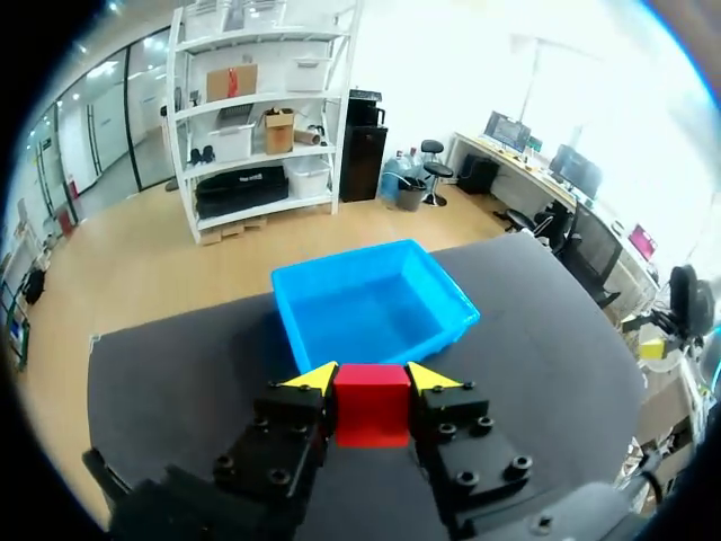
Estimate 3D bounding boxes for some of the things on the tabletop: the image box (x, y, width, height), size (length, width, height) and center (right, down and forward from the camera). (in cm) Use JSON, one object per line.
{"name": "blue plastic bin", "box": [272, 240, 208, 133], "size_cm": [22.9, 17.4, 7.3], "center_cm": [1.8, 5.8, 30.6]}

